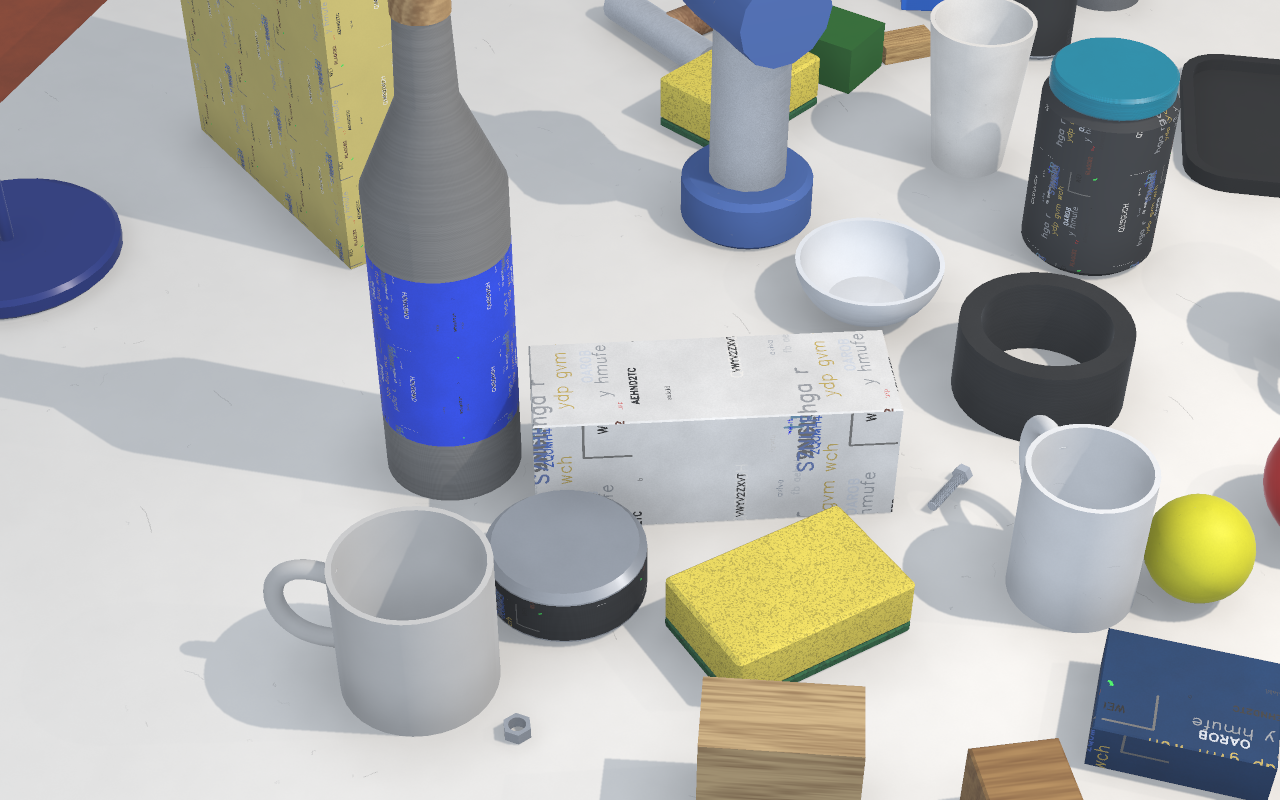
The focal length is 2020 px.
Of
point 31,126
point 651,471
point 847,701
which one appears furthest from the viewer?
point 31,126

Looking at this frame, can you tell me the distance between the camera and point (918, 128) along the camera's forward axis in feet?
4.621

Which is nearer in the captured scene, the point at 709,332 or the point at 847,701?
the point at 847,701

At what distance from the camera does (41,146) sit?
54.70 inches

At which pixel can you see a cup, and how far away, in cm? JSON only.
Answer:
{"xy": [976, 81], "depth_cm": 130.5}

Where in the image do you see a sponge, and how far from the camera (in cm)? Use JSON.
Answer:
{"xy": [790, 601], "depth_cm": 101.1}

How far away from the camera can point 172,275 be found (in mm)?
1276

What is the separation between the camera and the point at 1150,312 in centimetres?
124.9

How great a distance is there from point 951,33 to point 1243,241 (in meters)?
0.234

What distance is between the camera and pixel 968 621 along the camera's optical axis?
1.048 meters

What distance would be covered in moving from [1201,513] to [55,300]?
2.268 ft

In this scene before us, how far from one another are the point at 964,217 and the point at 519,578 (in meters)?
0.460

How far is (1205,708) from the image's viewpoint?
0.967 m

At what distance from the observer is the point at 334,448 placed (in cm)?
115.1

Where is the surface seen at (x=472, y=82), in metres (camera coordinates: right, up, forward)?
(-0.121, 0.229, 1.454)

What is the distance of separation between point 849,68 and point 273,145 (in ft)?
1.347

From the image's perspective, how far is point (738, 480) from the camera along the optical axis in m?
1.086

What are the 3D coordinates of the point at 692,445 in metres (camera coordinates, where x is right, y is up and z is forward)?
(0.028, -0.024, 1.068)

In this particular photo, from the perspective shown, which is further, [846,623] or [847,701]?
[846,623]
